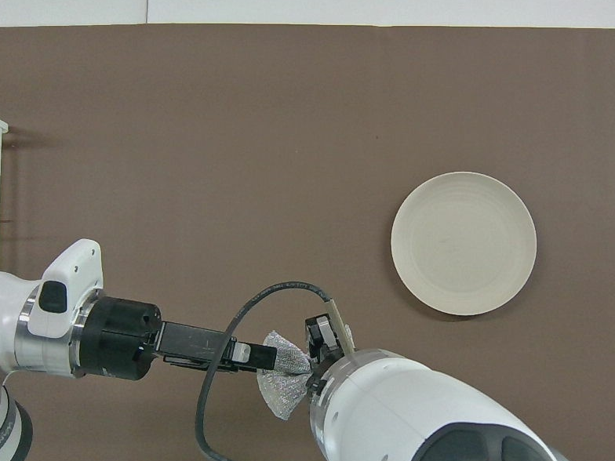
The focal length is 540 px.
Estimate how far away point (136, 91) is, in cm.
88.4
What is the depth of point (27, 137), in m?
0.882
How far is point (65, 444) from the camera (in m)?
0.814
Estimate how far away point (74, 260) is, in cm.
47.0
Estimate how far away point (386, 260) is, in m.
0.850
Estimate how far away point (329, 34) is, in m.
0.893
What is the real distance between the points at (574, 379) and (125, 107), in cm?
84.3
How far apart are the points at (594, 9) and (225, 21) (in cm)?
62.2
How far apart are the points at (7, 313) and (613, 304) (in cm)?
79.7
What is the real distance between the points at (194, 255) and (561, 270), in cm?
58.2
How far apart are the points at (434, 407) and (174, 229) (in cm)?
72.0
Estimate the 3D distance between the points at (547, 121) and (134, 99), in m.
0.681
